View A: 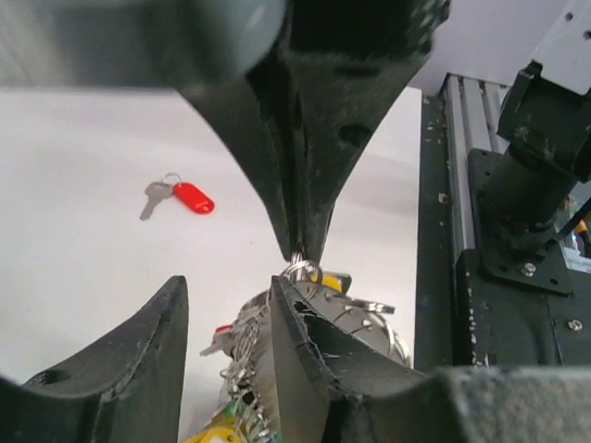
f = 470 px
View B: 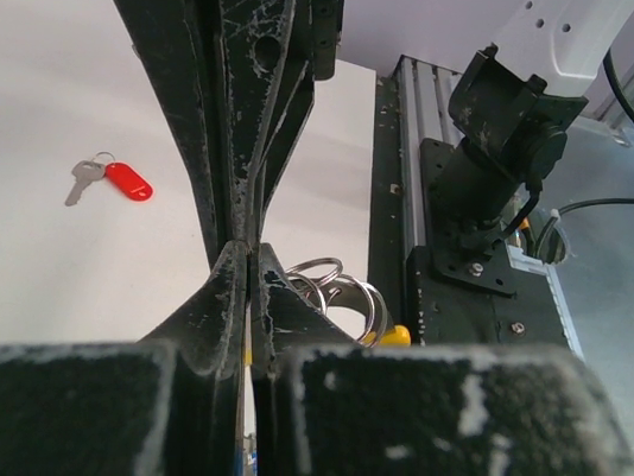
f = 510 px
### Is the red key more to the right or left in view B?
left

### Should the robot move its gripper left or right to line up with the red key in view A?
left

